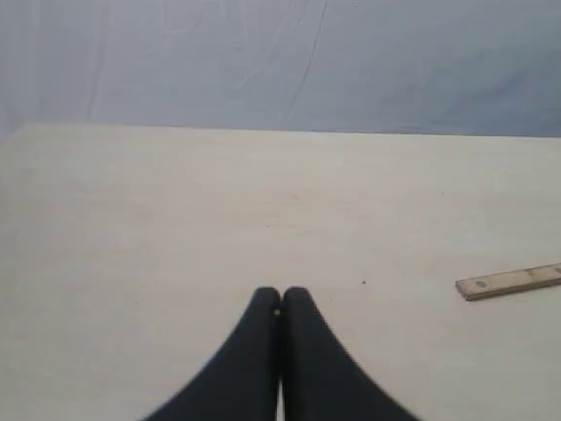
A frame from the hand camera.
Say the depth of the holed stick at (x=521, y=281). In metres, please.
Close to 0.409 m.
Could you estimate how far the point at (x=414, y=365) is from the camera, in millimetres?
About 340 mm.
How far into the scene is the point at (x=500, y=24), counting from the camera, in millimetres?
648 mm or so.
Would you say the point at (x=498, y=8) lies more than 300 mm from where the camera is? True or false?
True
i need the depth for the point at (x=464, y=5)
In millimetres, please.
The camera is 634 mm from the point at (x=464, y=5).
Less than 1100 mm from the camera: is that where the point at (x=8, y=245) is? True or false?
True
